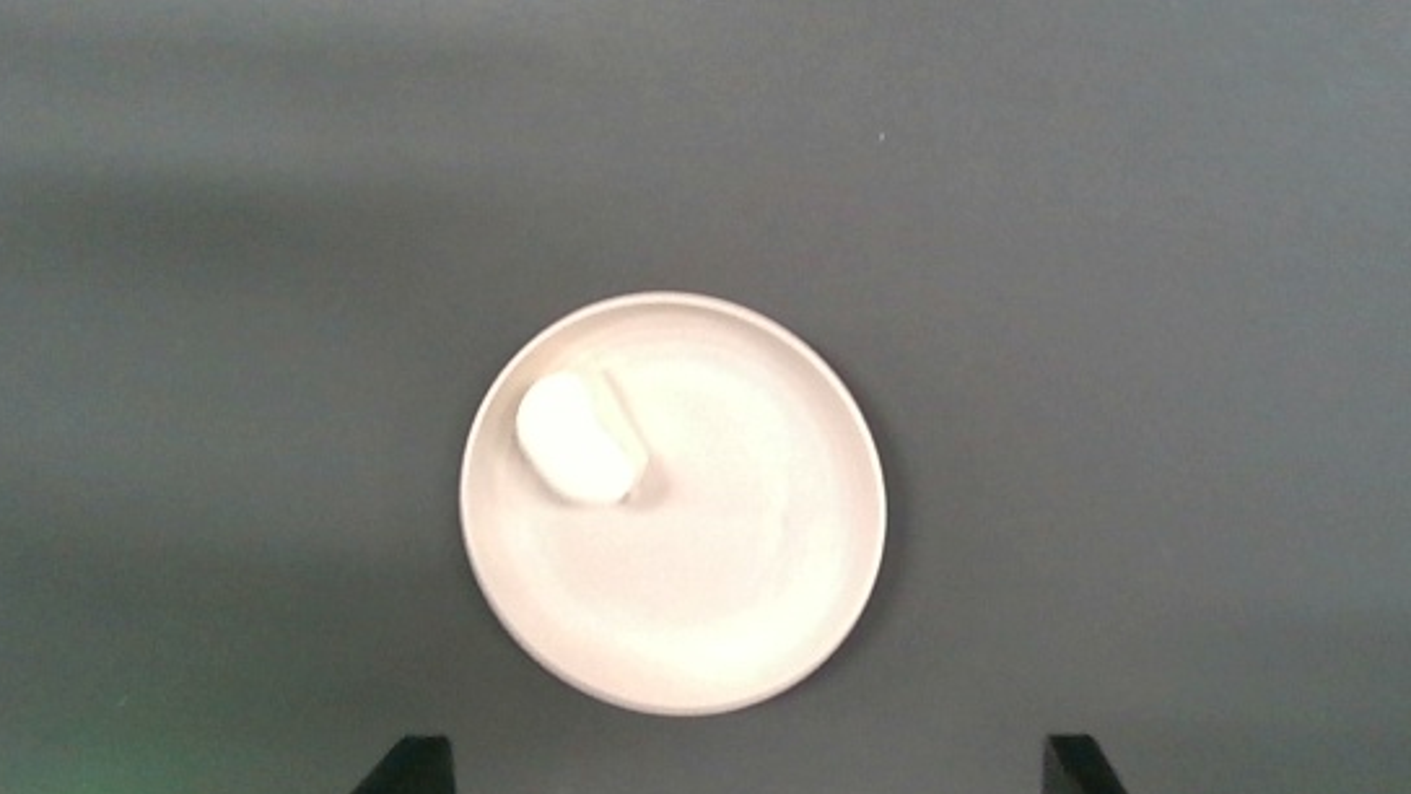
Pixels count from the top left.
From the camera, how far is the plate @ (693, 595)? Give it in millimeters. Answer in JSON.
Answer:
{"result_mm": 483}
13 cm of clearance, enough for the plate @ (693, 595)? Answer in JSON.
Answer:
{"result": false}
